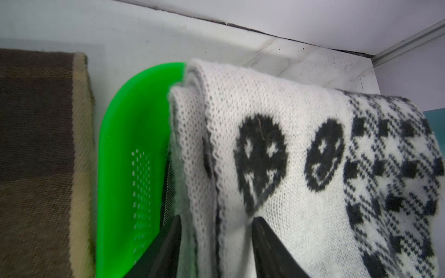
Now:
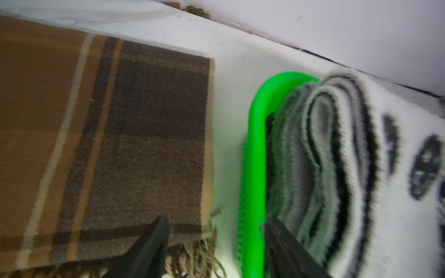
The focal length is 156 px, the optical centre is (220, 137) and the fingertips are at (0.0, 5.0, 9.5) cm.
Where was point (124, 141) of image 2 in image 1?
out of view
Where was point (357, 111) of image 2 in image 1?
[204, 124]
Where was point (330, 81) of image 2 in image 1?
[187, 77]
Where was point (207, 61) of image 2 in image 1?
[68, 59]
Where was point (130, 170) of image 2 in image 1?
out of view
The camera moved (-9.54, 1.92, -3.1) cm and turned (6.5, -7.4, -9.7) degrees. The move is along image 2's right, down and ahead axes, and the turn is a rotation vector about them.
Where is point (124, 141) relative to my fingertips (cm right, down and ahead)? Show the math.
Same point in image 1: out of view, so can't triangulate
Depth by eye: about 15.9 cm
Right of the camera = (x - centre x) * depth / focal length = (124 - 220) * 15.9 / 156 = -9.8 cm
Down from the camera = (y - centre y) * depth / focal length = (141 - 137) * 15.9 / 156 = 0.4 cm
Offset = (right, down, depth) - fingertips = (-9.8, 0.4, 15.9) - (0.0, 5.0, 9.5) = (-9.8, -4.6, 6.4) cm
Would the fingertips close on that exact spot? no
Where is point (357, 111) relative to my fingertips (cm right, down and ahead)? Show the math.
Same point in image 1: (204, 124)
Lens distortion: small
Without the rotation = (204, 124) rotated by (-6.5, 7.4, 9.7) degrees = (225, 141)
Disparity in x = 225 - 357 = -132 px
Pixels from centre = 225 - 220 = 5 px
Depth = (focal length * move right - pixels from centre * move ahead) / disparity = (156 * (-9.54) - 5 * (-3.1)) / (-132) = (-1488.24 - (-15.5)) / (-132) = -1472.74 / (-132) = 11.2 cm
Right of the camera: about 9.9 cm
Down from the camera: about -1.7 cm
Offset = (right, down, depth) - fingertips = (9.9, -1.7, 11.2) - (0.0, 5.0, 9.5) = (9.9, -6.7, 1.7) cm
Would the fingertips close on that exact spot? no
